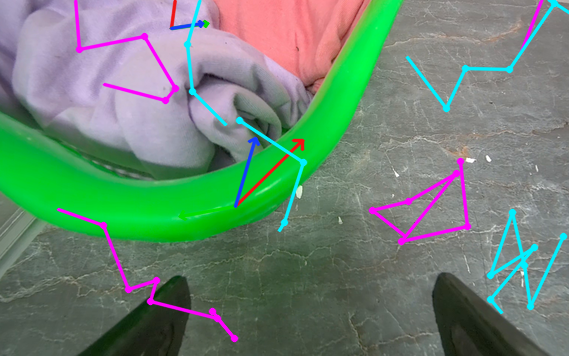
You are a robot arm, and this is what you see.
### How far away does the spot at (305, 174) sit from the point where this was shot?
The depth is 7.2 centimeters.

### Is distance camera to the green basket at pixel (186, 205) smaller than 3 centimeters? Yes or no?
no

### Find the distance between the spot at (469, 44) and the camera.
Roughly 24.0 centimeters from the viewpoint.

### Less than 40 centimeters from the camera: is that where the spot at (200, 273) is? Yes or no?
yes

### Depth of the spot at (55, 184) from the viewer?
7.3 centimeters, roughly.

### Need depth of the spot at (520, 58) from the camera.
About 22.4 centimeters from the camera.

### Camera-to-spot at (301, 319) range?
The spot at (301, 319) sits about 14.0 centimeters away.

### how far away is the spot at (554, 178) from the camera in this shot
Around 16.0 centimeters.

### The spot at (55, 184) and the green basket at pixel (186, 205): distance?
Around 3.6 centimeters.

